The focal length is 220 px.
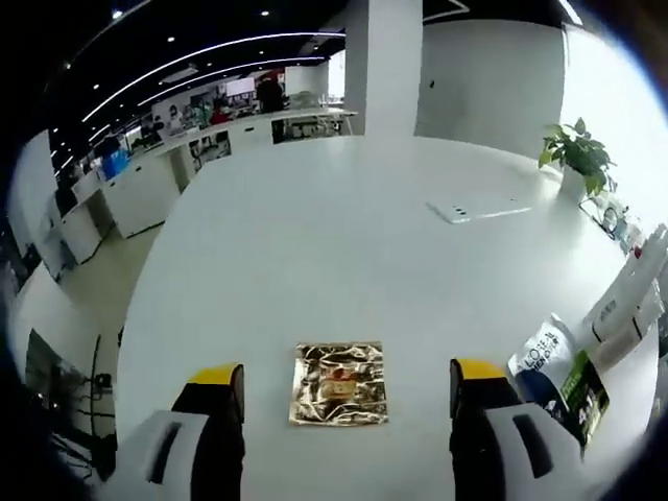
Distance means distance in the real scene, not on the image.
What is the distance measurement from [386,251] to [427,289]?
2.43 inches

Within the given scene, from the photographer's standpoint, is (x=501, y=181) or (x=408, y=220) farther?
(x=501, y=181)

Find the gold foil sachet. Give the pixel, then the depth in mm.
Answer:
(338, 383), 130 mm

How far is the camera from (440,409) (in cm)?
11.4

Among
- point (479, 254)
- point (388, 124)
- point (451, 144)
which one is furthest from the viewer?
point (388, 124)

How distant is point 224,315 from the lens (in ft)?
0.543

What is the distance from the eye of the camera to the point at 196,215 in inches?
11.23

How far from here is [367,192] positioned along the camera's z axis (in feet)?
1.084

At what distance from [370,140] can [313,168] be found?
331 millimetres

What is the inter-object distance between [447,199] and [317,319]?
289 millimetres

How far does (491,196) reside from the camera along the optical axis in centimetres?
35.7

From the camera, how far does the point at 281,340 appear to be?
0.153 metres

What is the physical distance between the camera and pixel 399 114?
6.589 feet

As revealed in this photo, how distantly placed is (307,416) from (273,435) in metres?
0.026

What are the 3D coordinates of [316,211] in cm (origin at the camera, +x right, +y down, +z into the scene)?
(-3.6, -7.0, 28.5)

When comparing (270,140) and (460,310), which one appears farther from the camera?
(270,140)

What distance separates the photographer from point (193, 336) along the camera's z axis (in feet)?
0.484

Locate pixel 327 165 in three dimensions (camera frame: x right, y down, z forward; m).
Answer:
(-0.035, -0.207, 0.429)

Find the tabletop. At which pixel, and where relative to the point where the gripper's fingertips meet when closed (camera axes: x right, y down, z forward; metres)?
(344, 240), offset (0.003, -0.076, 0.116)
